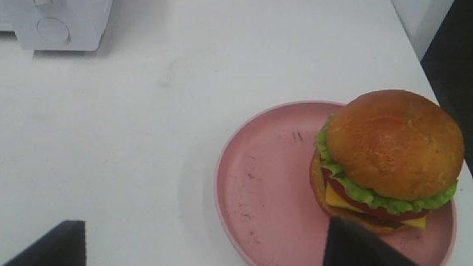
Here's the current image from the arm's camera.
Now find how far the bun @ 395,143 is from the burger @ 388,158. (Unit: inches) approx 0.5 in
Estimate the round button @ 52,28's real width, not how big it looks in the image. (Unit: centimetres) Best guess: 3.5 cm.
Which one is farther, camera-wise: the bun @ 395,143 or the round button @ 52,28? I'd go with the round button.
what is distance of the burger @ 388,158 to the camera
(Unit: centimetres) I'd say 29.6 cm.
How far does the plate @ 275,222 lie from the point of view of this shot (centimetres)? 38.2 cm, roughly.
